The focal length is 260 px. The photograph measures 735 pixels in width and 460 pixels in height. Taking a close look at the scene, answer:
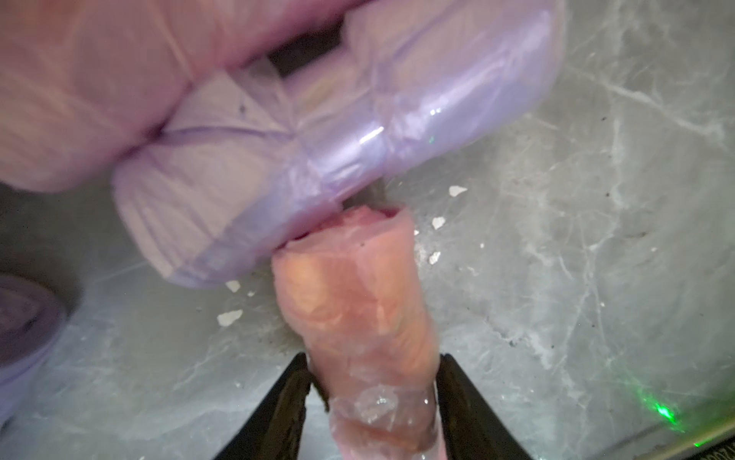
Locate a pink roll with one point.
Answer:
(358, 311)

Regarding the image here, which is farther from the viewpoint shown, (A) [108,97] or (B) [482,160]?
(B) [482,160]

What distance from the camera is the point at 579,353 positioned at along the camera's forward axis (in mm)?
123

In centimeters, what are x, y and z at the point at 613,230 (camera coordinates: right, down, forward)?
(10.2, 0.3, 10.8)

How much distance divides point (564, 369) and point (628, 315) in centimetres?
3.8

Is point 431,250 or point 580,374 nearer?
point 431,250

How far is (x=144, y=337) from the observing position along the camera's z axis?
0.095 metres

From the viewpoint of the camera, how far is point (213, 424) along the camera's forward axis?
4.25 inches

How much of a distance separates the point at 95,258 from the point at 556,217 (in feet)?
0.550

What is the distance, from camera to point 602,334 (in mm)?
122

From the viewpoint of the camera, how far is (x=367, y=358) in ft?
0.240

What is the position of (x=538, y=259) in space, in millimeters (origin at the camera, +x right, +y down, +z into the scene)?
(70, 14, 107)

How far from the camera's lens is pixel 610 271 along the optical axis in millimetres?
113

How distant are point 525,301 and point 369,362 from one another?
78 millimetres

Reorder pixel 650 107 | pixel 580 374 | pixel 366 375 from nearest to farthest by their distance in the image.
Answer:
1. pixel 366 375
2. pixel 650 107
3. pixel 580 374

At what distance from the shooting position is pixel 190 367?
100 mm

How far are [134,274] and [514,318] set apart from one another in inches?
5.84

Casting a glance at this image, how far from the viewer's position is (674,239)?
113mm
